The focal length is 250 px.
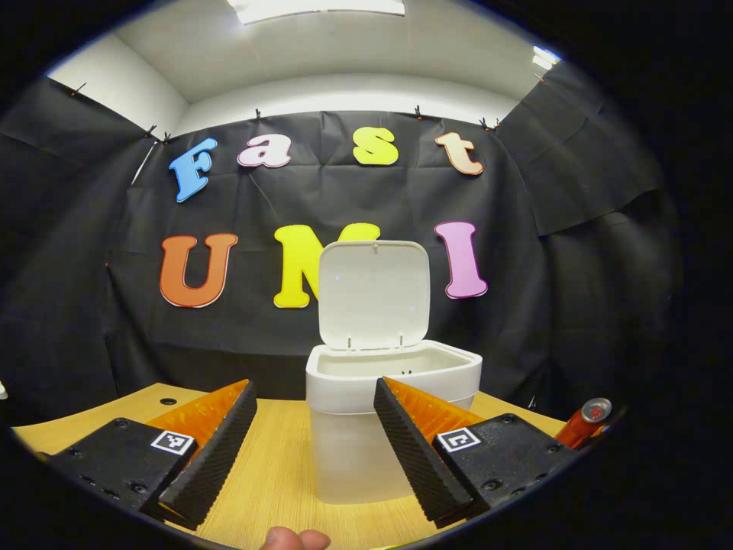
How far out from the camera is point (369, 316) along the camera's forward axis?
38.3 centimetres

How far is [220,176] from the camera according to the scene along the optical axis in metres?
0.743

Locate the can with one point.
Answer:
[585,420]

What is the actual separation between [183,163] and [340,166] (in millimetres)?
679

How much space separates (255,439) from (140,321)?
1.954 ft

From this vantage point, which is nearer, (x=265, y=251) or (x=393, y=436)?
(x=393, y=436)

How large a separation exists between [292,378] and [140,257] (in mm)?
722

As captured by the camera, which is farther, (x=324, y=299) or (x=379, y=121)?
(x=379, y=121)

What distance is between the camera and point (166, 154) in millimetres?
695

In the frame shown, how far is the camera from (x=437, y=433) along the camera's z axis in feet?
0.271

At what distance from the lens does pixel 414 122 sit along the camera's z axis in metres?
0.965

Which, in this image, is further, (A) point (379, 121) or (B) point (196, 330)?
(A) point (379, 121)

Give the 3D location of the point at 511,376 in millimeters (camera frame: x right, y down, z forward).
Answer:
(538, 388, 682)

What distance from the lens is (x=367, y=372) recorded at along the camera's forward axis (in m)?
0.357

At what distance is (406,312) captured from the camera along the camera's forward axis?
15.35 inches

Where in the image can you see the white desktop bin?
(359,451)

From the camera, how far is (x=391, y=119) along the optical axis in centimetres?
93.8

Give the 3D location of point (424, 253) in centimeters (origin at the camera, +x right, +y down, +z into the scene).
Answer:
(9.9, -4.0, 40.1)

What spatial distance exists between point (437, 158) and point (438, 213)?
1.015 feet
